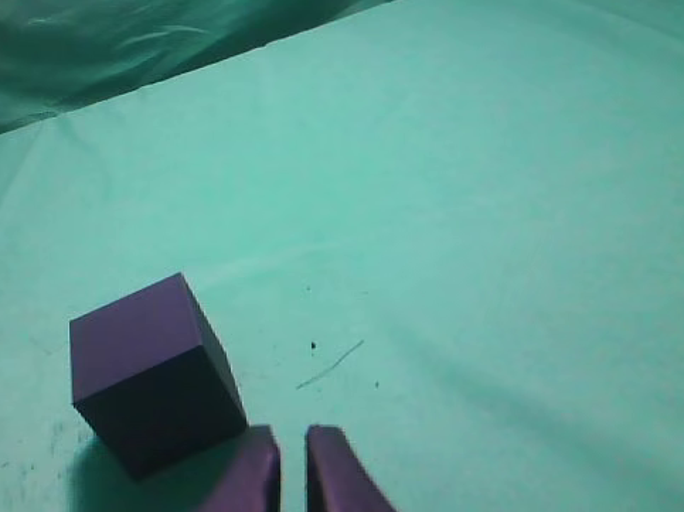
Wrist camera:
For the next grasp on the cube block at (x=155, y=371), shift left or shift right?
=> left
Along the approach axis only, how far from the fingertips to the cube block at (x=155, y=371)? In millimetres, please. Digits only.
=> 129
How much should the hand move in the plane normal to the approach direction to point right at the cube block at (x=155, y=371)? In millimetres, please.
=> left by 48, down by 71
